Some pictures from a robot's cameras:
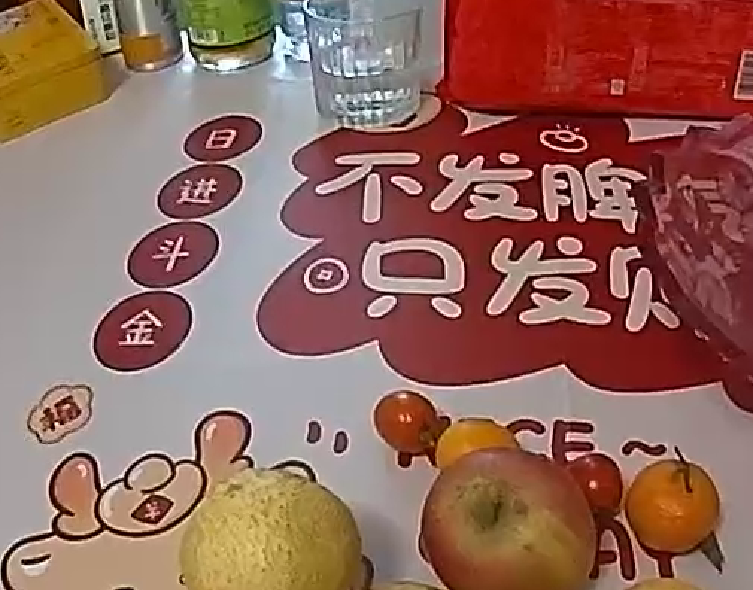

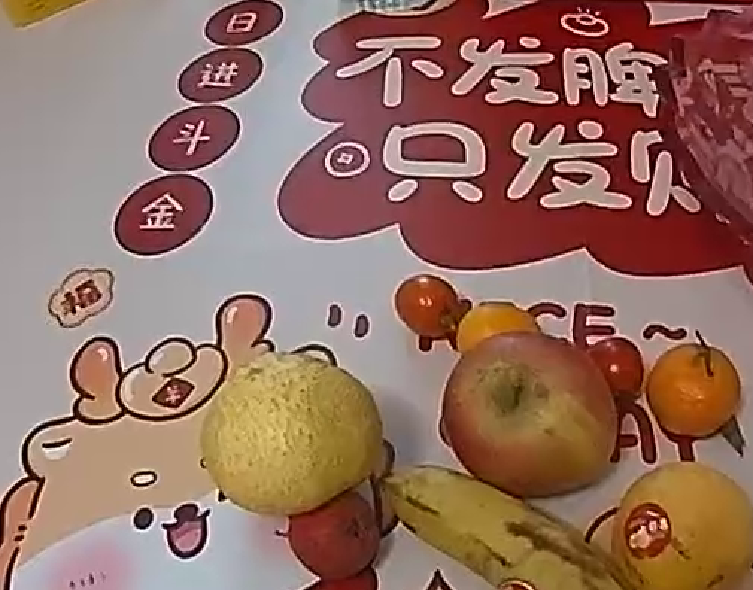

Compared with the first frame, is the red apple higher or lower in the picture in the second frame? Higher
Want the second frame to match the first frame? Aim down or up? Up
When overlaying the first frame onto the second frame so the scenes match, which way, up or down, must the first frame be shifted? Up
